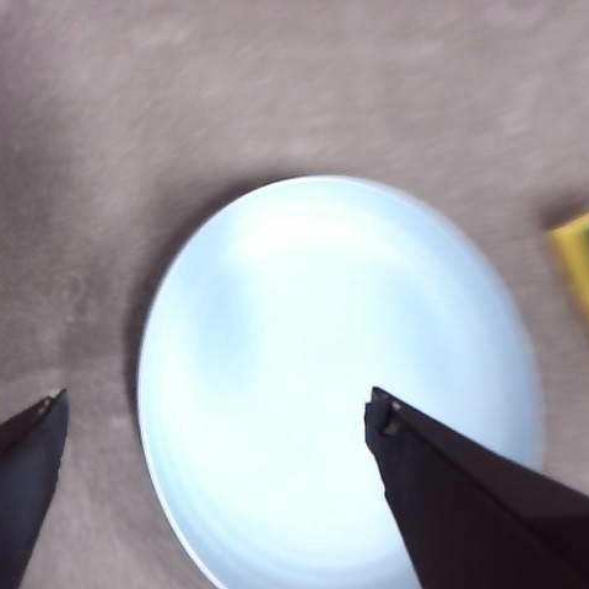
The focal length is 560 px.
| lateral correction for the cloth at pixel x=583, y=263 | right |
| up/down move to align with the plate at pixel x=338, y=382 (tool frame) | down by 2.6 in |
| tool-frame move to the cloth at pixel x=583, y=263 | right by 8.4 in / down by 1.0 in / forward by 8.3 in |
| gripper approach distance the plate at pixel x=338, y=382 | 5.5 in |
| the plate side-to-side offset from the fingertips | right by 2.3 in |
